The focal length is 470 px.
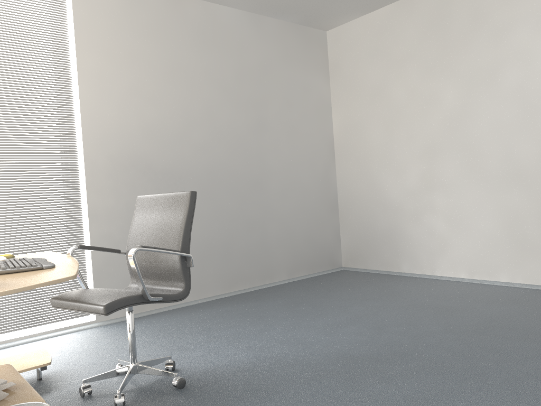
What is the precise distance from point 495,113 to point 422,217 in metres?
1.27

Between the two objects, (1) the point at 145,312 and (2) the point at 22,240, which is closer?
(2) the point at 22,240

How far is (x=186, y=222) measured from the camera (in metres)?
2.61

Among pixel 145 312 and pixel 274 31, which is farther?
pixel 274 31

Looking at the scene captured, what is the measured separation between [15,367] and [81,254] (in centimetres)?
142

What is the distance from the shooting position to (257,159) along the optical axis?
508 cm

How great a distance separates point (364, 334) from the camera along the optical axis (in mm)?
3195

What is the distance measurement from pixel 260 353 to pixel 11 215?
7.24ft

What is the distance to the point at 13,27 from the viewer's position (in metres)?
3.65

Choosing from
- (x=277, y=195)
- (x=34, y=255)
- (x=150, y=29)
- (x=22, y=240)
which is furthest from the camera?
(x=277, y=195)

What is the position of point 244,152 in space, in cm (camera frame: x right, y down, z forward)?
(-28, -54, 498)

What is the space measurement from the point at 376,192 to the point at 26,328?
3770 mm

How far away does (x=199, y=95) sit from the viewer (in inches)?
183

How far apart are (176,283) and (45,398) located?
0.90 meters

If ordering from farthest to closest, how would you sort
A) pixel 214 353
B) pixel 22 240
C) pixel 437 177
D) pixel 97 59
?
pixel 437 177 > pixel 97 59 > pixel 22 240 > pixel 214 353

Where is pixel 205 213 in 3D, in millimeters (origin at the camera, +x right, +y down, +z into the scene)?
(-641, 102, 4643)

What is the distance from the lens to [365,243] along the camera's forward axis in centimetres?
561

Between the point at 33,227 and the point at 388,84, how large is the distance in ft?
12.6

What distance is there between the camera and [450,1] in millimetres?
4609

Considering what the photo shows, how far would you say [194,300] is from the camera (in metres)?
4.53

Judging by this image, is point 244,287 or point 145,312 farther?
point 244,287

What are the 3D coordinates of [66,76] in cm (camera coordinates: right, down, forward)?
(-169, -105, 390)

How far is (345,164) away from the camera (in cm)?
577
